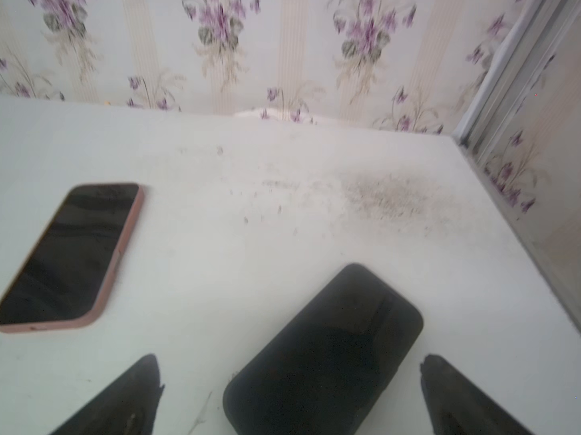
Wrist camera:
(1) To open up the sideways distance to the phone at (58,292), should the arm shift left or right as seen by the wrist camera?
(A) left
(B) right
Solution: (B)
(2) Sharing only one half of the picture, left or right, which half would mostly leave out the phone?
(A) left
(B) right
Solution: (B)
